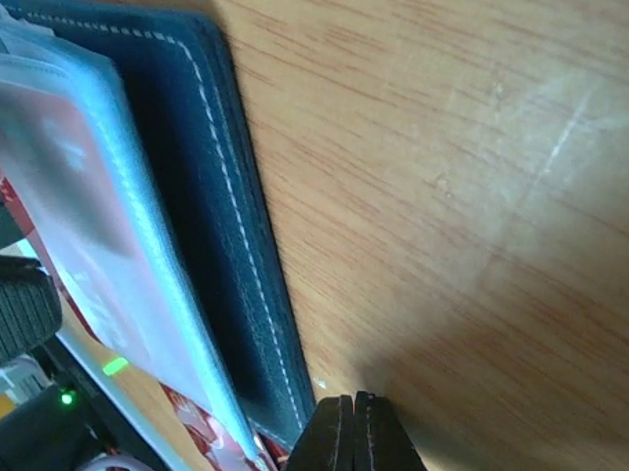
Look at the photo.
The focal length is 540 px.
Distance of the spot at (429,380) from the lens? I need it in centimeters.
7.9 centimeters
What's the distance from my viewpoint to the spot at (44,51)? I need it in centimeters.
9.1 centimeters
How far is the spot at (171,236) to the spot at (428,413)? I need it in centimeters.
5.3 centimeters
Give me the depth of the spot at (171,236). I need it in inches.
3.9 inches
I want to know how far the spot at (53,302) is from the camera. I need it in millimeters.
106 millimeters
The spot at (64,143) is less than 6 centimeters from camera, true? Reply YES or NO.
NO
